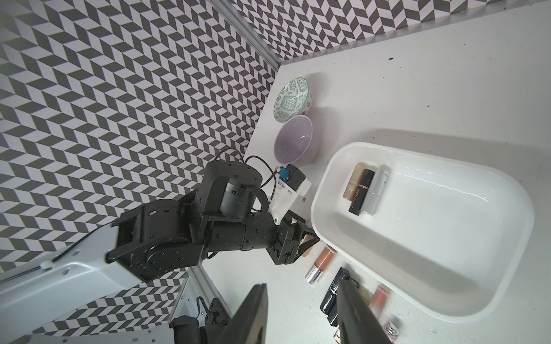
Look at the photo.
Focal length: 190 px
After going 700mm forward, am I still short of the round lilac bowl located at [294, 142]? Return a boolean.
Answer:
False
After going 100mm forward, am I still short of the tan lipstick located at [353, 185]? Return a boolean.
Answer:
True
After going 540mm forward, am I still short of the silver lipstick located at [377, 191]? Return a boolean.
Answer:
False
Does the end effector need a leftward or rightward shift to align with the silver lipstick located at [377, 191]?
Answer:
Right
Give me the side offset to the tan lipstick located at [353, 185], measured from the fingertips.
Answer:
112mm to the right
